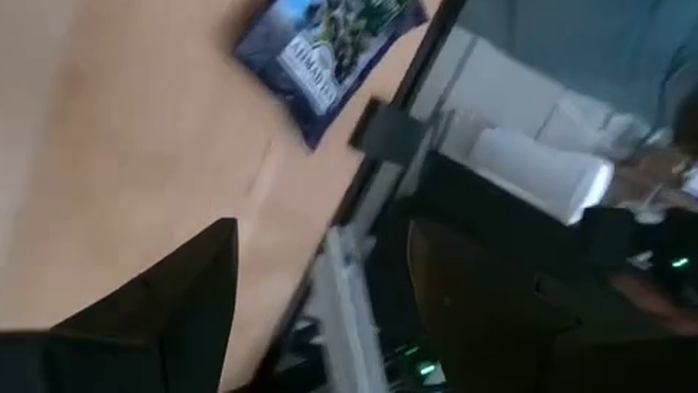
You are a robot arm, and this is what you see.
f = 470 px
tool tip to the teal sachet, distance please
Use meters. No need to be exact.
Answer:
0.08 m
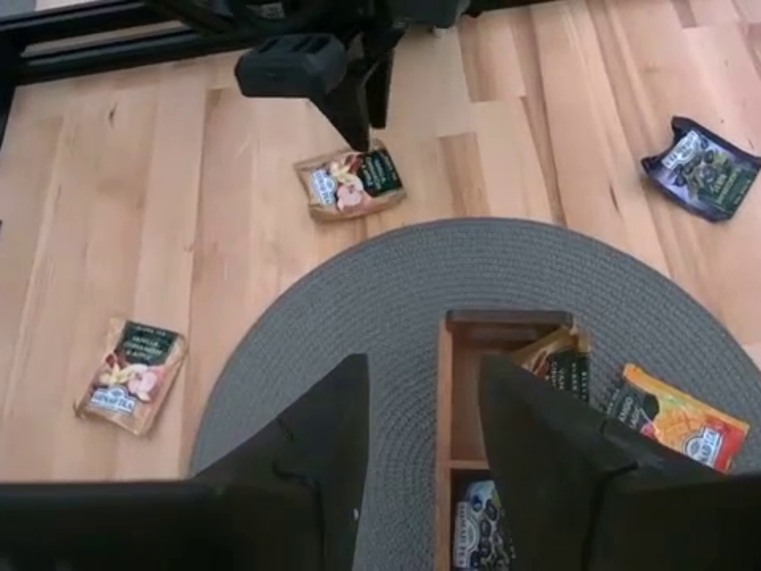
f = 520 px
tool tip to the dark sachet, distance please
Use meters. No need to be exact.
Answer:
0.36 m
